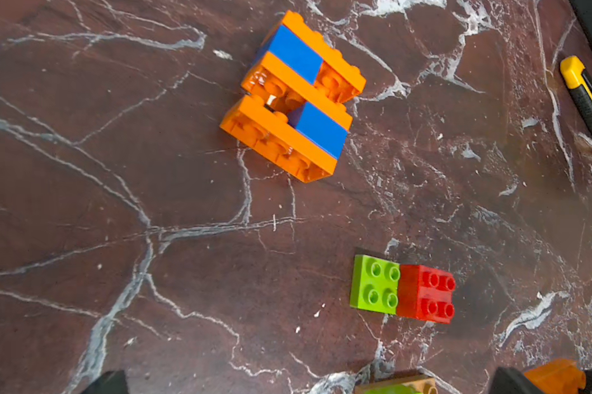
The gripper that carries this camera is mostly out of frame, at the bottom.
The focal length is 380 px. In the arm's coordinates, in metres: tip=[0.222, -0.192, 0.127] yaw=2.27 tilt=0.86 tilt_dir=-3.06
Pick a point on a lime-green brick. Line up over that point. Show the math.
Lime-green brick: at (374, 284)
Spot straight below the gripper: (180, 320)
Error right in the image: about 0.121 m
Error up in the image: about 0.010 m
Image right, in the arm's axes = (cos(yaw), sin(yaw)) = (cos(2.27), sin(2.27)) = (-0.644, 0.765)
Image up, in the arm's axes = (-sin(yaw), cos(yaw)) = (-0.765, -0.644)
Move = error right * image right + error up * image up = 0.121 * (-0.644, 0.765) + 0.010 * (-0.765, -0.644) = (-0.086, 0.086) m
Target = tip + move = (0.222, -0.192) + (-0.086, 0.086) = (0.136, -0.106) m
Distance to move = sqrt((-0.086)^2 + 0.086^2) = 0.122 m
Already lined up (within 0.02 m)? 0.122 >= 0.02, so no
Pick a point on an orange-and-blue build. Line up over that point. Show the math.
Orange-and-blue build: at (292, 122)
Spot straight below the gripper: (180, 320)
Error right in the image: about 0.050 m
Error up in the image: about 0.098 m
Image right, in the arm's axes = (cos(yaw), sin(yaw)) = (cos(2.27), sin(2.27)) = (-0.644, 0.765)
Image up, in the arm's axes = (-sin(yaw), cos(yaw)) = (-0.765, -0.644)
Move = error right * image right + error up * image up = 0.050 * (-0.644, 0.765) + 0.098 * (-0.765, -0.644) = (-0.107, -0.025) m
Target = tip + move = (0.222, -0.192) + (-0.107, -0.025) = (0.115, -0.217) m
Distance to move = sqrt((-0.107)^2 + (-0.025)^2) = 0.110 m
Already lined up (within 0.02 m)? 0.110 >= 0.02, so no
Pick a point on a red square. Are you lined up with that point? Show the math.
Red square: at (427, 287)
Spot straight below the gripper: (180, 320)
Error right in the image: about 0.146 m
Error up in the image: about 0.009 m
Image right, in the arm's axes = (cos(yaw), sin(yaw)) = (cos(2.27), sin(2.27)) = (-0.644, 0.765)
Image up, in the arm's axes = (-sin(yaw), cos(yaw)) = (-0.765, -0.644)
Move = error right * image right + error up * image up = 0.146 * (-0.644, 0.765) + 0.009 * (-0.765, -0.644) = (-0.101, 0.106) m
Target = tip + move = (0.222, -0.192) + (-0.101, 0.106) = (0.121, -0.086) m
Distance to move = sqrt((-0.101)^2 + 0.106^2) = 0.146 m
Lined up (within 0.02 m)? 0.146 >= 0.02, so no
